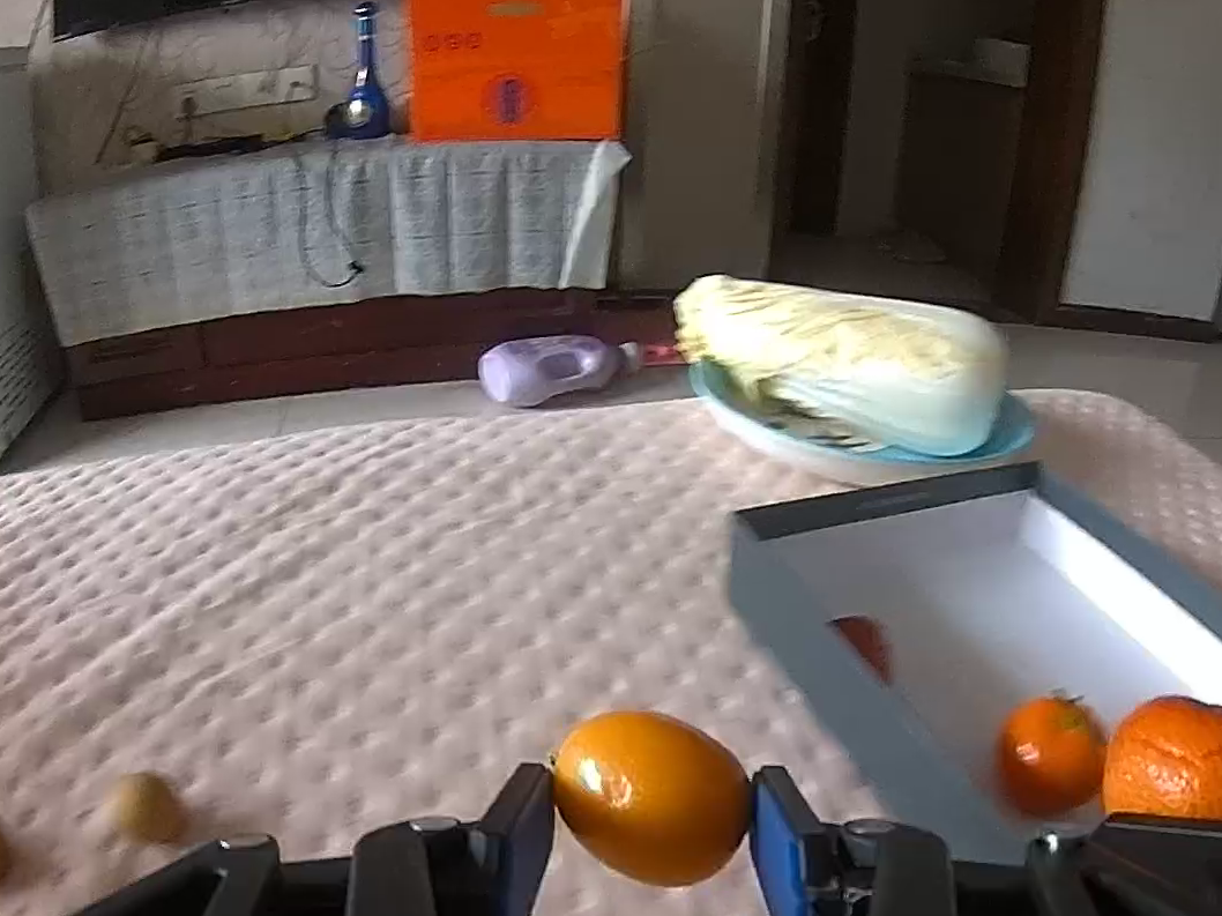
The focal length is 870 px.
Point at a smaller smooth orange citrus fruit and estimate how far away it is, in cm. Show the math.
Position in the image: (652, 796)
Edges: (562, 745), (737, 847)
Apparent size = sqrt((737 - 562)^2 + (847 - 745)^2) = 203 px
True size: about 3.6 cm
Distance = focal length * true size / apparent size = 870 * 3.6 / 203 = 15.4 cm
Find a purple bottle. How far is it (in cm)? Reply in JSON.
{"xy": [523, 373], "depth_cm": 160.5}
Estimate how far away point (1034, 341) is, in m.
2.421
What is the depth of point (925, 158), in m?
3.117
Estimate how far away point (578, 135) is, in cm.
151.9
